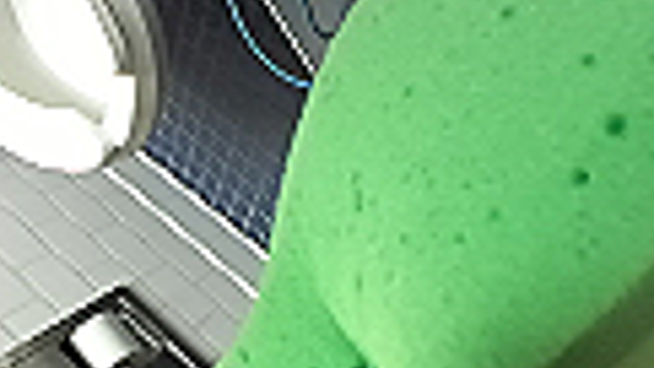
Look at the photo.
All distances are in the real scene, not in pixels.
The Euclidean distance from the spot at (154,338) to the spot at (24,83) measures 18.7 inches.
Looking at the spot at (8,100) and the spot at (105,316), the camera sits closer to the spot at (8,100).
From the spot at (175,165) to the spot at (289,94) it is 15.9 inches.
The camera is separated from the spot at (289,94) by 36.1 inches.
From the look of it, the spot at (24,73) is 29.7 inches from the camera.
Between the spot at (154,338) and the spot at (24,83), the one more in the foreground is the spot at (24,83).
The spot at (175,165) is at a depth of 45.8 inches.
